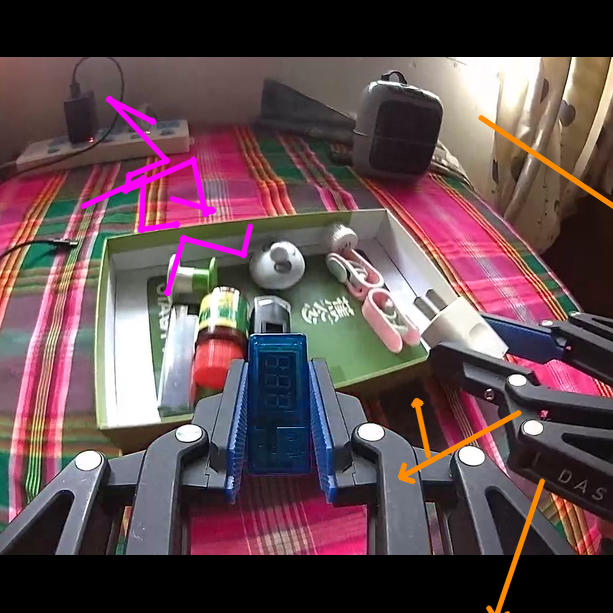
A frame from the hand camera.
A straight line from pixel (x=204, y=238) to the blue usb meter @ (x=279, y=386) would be 16 centimetres long.
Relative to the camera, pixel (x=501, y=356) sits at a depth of 14 centimetres.
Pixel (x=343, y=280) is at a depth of 26 centimetres.
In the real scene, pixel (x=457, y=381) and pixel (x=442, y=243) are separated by 24 centimetres, point to point.
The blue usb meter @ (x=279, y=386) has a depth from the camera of 11 centimetres.
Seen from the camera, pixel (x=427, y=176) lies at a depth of 48 centimetres.
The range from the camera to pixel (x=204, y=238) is 24 centimetres.
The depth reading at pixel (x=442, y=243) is 34 centimetres.
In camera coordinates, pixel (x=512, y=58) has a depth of 40 centimetres.
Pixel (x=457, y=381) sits 14 centimetres from the camera.
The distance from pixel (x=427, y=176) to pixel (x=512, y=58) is 34 centimetres.
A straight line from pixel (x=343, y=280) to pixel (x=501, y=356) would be 14 centimetres long.
